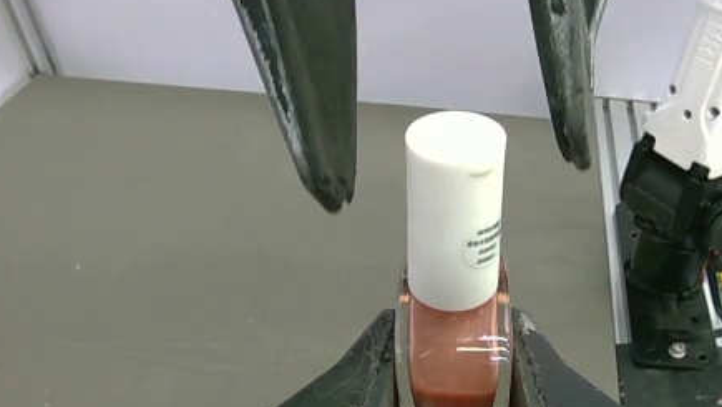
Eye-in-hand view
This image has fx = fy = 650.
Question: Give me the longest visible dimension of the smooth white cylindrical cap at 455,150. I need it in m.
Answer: close to 0.033 meters

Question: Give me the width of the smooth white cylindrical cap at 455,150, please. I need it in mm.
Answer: It's about 15 millimeters across.

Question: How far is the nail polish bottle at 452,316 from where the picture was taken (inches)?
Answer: It's about 4.4 inches away.

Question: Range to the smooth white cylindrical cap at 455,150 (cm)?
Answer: The smooth white cylindrical cap at 455,150 sits about 9.6 centimeters away.

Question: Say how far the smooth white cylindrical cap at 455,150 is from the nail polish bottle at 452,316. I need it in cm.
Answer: Somewhere around 3.0 centimeters.

